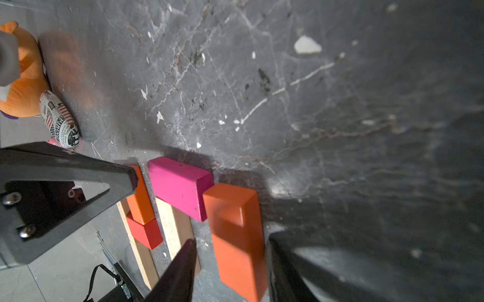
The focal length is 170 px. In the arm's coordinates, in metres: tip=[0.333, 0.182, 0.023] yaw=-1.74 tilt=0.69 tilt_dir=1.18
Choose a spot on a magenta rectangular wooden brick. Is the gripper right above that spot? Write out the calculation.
Magenta rectangular wooden brick: pixel (180, 181)
Where the gripper would land: (234, 247)
Error right in the image ≈ -0.043 m
Error up in the image ≈ 0.025 m
Image right, in the arm's axes = (cos(yaw), sin(yaw)) = (cos(-1.74), sin(-1.74)) = (-0.168, -0.986)
Image up, in the arm's axes = (-sin(yaw), cos(yaw)) = (0.986, -0.168)
Move = error right × image right + error up × image up = -0.043 × (-0.168, -0.986) + 0.025 × (0.986, -0.168) = (0.032, 0.038) m
New position = tip + move = (0.333, 0.182) + (0.032, 0.038) = (0.365, 0.220) m
Length of the move = √(0.032² + 0.038²) = 0.050 m
Lined up (within 0.02 m)? 0.050 ≥ 0.02, so no
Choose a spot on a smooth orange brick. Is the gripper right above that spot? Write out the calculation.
Smooth orange brick: pixel (232, 209)
Where the gripper would land: (234, 247)
Error right in the image ≈ 0.000 m
Error up in the image ≈ 0.024 m
Image right, in the arm's axes = (cos(yaw), sin(yaw)) = (cos(-1.74), sin(-1.74)) = (-0.168, -0.986)
Image up, in the arm's axes = (-sin(yaw), cos(yaw)) = (0.986, -0.168)
Move = error right × image right + error up × image up = 0.000 × (-0.168, -0.986) + 0.024 × (0.986, -0.168) = (0.024, -0.004) m
New position = tip + move = (0.333, 0.182) + (0.024, -0.004) = (0.357, 0.178) m
Length of the move = √(0.024² + (-0.004)²) = 0.024 m
Lined up (within 0.02 m)? 0.024 ≥ 0.02, so no
